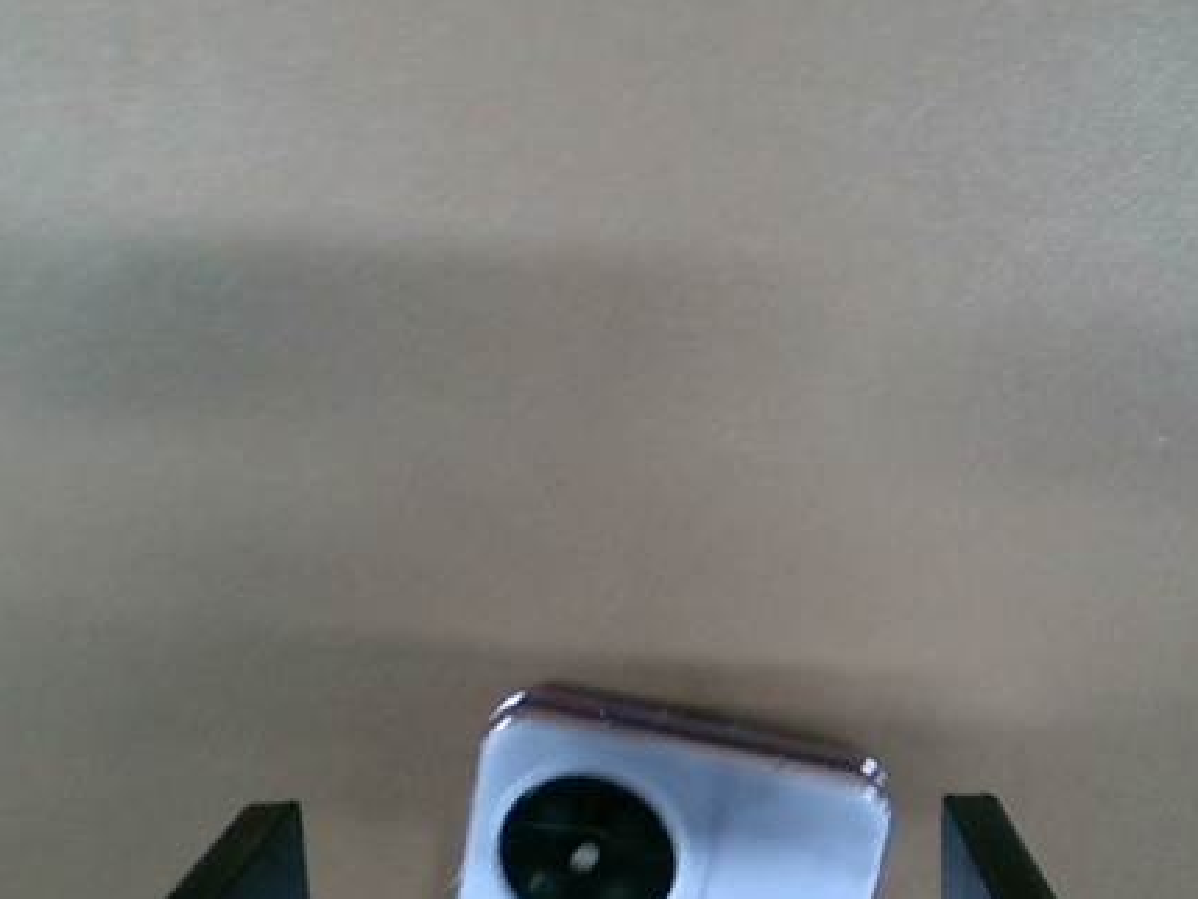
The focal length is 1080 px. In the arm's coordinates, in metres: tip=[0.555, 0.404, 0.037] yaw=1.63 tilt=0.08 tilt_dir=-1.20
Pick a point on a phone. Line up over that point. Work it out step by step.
Phone: at (674, 864)
Going straight down, the gripper lands at: (642, 753)
Offset right in the image ≈ 0.005 m
Offset up in the image ≈ -0.019 m
Image right, in the arm's axes = (cos(yaw), sin(yaw)) = (cos(1.63), sin(1.63)) = (-0.059, 0.998)
Image up, in the arm's axes = (-sin(yaw), cos(yaw)) = (-0.998, -0.059)
Move = offset right × image right + offset up × image up = 0.005 × (-0.059, 0.998) + (-0.019) × (-0.998, -0.059) = (0.019, 0.006) m
Goal = tip + move = (0.555, 0.404) + (0.019, 0.006) = (0.574, 0.410) m
Distance to move = √(0.019² + 0.006²) = 0.01992 m
Lined up already (within 0.02 m)? 0.01992 < 0.02, so yes
